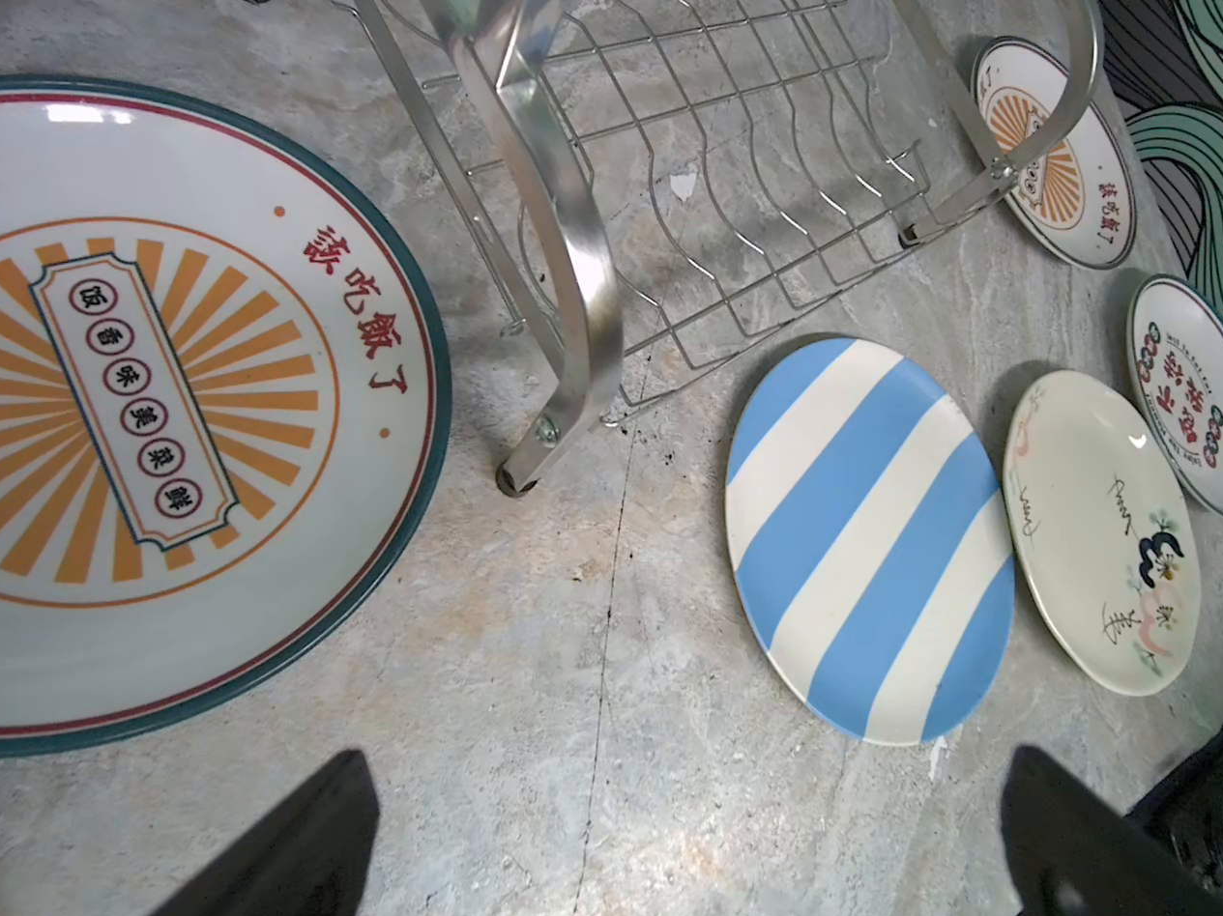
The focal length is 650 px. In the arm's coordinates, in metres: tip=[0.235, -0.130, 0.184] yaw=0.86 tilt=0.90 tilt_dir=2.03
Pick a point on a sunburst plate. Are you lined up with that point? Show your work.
Sunburst plate: pixel (96, 409)
Spot straight below the gripper: (470, 703)
Gap right in the image: about -0.130 m
Gap up in the image: about 0.088 m
Image right, in the arm's axes = (cos(yaw), sin(yaw)) = (cos(0.86), sin(0.86)) = (0.652, 0.758)
Image up, in the arm's axes = (-sin(yaw), cos(yaw)) = (-0.758, 0.652)
Move = gap right * image right + gap up * image up = -0.130 * (0.652, 0.758) + 0.088 * (-0.758, 0.652) = (-0.151, -0.041) m
Target = tip + move = (0.235, -0.130) + (-0.151, -0.041) = (0.084, -0.171) m
Distance to move = sqrt((-0.151)^2 + (-0.041)^2) = 0.156 m
Lined up (within 0.02 m)? 0.156 >= 0.02, so no
